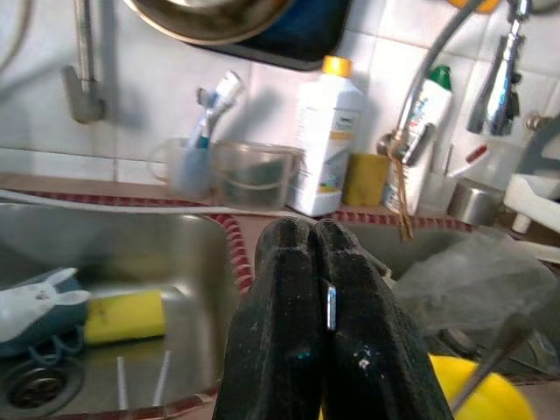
How far away does the surface at x=418, y=87 sit from the point where this was shot? I need it in cm. Return JSON. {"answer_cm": 55.7}
What is the true 3D distance from the surface at x=170, y=170 to the surface at x=122, y=166? I need it in cm. Return JSON. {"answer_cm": 9.1}
What is the distance between the camera and the surface at x=191, y=96? I need it in cm. Return JSON. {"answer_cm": 51.7}
Depth reading at the surface at x=392, y=22? I need it in cm. Return JSON. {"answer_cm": 54.9}
Estimate the real-world distance between the surface at x=418, y=87 and the surface at x=410, y=159. I need it in cm. Return JSON. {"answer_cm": 11.5}
i need the depth for the surface at x=467, y=318
I need it in cm. Return JSON. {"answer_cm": 53.3}
Give the 3D distance separating the surface at x=392, y=22 and the surface at x=467, y=318. I need it in cm. Return JSON. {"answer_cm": 47.2}
